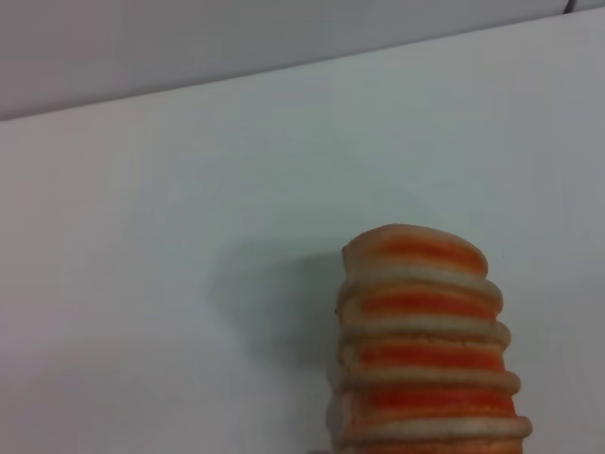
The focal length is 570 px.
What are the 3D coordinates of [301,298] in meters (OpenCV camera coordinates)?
(0.002, 0.030, 0.246)

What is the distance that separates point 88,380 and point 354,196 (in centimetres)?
13.9

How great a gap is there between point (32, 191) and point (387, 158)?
0.167m

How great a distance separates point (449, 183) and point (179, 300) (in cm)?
13.3

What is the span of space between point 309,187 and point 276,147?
0.093 feet

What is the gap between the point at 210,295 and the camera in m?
0.247

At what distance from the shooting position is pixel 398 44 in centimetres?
30.6

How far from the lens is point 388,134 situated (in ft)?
0.922

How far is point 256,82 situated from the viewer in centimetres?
29.9

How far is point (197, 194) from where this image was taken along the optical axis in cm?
27.0

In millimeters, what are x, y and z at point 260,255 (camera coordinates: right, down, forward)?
(-16, 12, 254)

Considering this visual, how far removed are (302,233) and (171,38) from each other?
0.354 ft

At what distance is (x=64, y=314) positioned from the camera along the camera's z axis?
248 mm

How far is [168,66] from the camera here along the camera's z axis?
0.283m

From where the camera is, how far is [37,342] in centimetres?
24.4

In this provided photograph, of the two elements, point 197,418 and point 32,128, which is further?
point 32,128

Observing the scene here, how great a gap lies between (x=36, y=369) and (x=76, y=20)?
0.146 m

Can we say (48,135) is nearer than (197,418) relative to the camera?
No

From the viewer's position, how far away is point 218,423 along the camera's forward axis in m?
0.227

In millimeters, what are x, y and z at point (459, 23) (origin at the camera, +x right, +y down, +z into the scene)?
(85, -107, 300)

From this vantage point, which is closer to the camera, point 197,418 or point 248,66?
point 197,418
